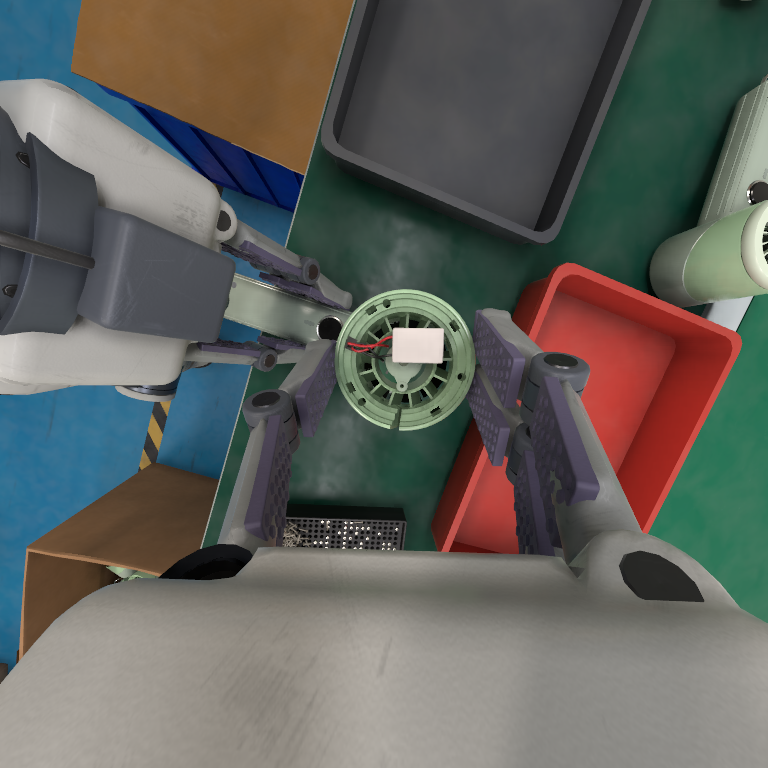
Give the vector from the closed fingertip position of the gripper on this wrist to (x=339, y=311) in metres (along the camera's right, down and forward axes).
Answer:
(-0.040, -0.047, 0.087)

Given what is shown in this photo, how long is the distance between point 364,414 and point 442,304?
5.9cm

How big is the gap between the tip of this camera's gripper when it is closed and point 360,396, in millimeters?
24

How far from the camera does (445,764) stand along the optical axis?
0.023 m

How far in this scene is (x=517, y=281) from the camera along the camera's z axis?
260mm

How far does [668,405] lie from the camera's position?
0.274m

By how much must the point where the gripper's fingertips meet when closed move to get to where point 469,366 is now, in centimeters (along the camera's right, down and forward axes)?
(2.9, -0.3, 0.3)

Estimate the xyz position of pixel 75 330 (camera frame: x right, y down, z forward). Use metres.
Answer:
(-0.095, -0.016, 0.094)

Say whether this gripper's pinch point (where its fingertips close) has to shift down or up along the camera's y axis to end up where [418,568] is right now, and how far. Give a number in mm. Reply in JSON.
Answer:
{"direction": "down", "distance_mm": 29}

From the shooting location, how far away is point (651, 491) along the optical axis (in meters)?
0.266

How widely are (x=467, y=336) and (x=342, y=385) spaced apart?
2.30 inches

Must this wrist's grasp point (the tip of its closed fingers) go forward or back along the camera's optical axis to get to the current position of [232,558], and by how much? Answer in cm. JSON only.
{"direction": "back", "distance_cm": 7.8}

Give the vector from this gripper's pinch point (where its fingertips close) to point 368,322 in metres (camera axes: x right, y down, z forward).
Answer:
(-0.015, -0.024, 0.011)

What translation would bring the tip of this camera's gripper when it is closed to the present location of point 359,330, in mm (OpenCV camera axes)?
(-19, -20, 9)

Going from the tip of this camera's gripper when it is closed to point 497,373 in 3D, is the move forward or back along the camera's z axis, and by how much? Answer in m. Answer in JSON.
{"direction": "back", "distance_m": 0.026}

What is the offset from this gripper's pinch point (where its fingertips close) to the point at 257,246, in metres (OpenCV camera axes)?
(-0.067, -0.060, 0.013)

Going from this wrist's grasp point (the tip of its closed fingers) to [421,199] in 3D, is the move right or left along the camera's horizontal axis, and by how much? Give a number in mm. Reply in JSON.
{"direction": "right", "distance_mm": 20}

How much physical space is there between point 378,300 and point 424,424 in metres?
0.058

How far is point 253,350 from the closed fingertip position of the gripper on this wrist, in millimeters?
99

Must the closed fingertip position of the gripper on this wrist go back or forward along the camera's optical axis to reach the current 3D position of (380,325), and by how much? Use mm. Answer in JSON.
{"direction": "forward", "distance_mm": 28}
